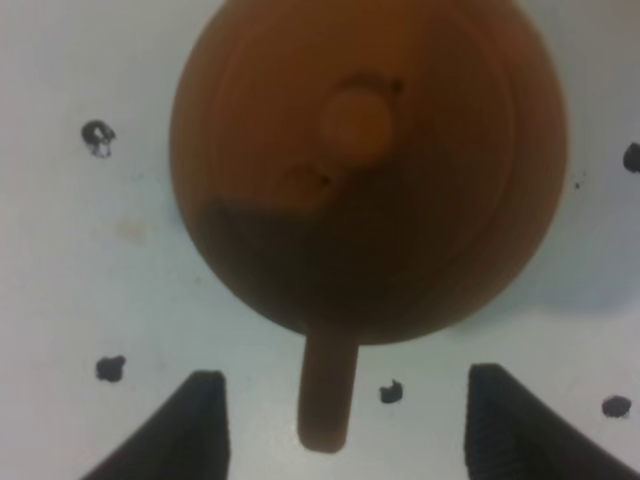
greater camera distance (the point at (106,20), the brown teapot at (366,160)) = the point at (106,20)
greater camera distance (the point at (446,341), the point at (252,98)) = the point at (446,341)
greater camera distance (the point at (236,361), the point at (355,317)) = the point at (236,361)
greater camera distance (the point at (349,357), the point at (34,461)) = the point at (34,461)
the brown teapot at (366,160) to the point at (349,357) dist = 1.7 inches
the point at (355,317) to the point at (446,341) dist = 2.7 inches
